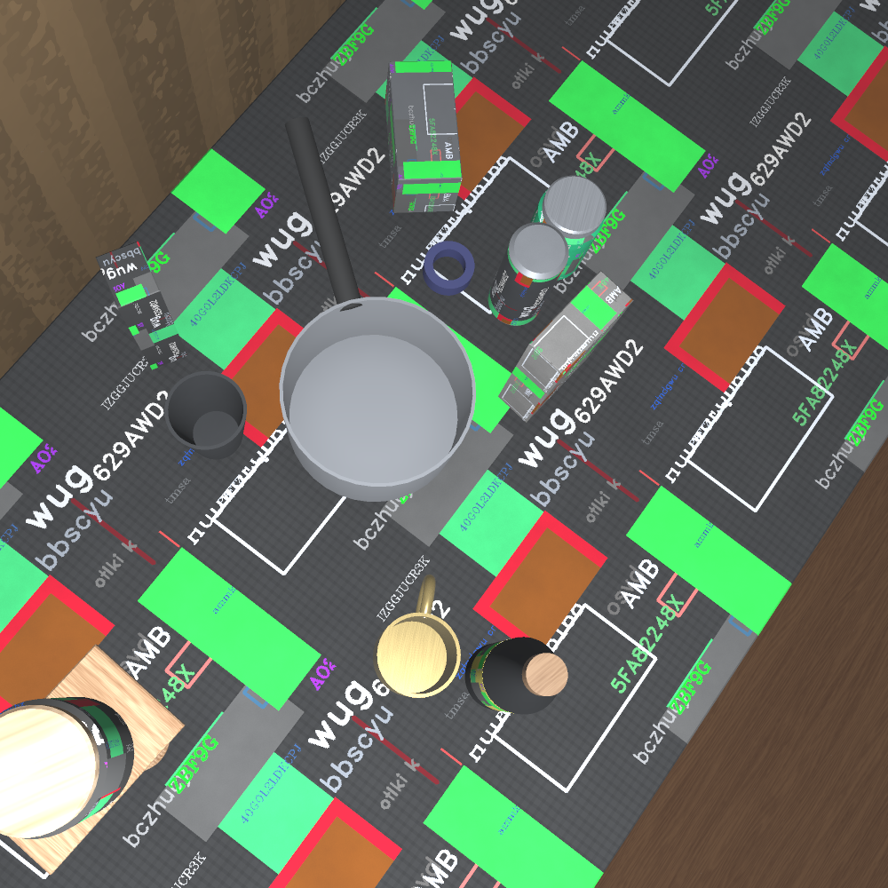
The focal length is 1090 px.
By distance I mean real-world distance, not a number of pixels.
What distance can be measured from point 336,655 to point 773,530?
434 millimetres

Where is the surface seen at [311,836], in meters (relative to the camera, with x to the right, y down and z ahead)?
(-0.115, 0.341, 0.949)

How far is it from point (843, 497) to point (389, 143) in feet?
1.857

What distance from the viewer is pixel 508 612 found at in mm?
1009

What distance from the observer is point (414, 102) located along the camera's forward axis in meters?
1.027

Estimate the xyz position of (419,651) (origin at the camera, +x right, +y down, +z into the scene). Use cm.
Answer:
(-2.2, 18.8, 98.9)

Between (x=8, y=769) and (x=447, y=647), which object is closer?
(x=8, y=769)

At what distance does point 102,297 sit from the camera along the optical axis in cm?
103.2

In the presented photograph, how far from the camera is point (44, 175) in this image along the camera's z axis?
1.386 metres

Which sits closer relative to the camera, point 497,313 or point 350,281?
point 350,281

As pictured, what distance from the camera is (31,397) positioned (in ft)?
3.297

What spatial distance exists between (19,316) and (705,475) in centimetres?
103.6

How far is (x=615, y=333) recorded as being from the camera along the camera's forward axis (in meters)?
1.078

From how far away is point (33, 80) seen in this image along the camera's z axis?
123.2cm

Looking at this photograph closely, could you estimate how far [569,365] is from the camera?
0.887 meters

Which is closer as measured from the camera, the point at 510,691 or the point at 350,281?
the point at 510,691

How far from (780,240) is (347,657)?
60.5cm
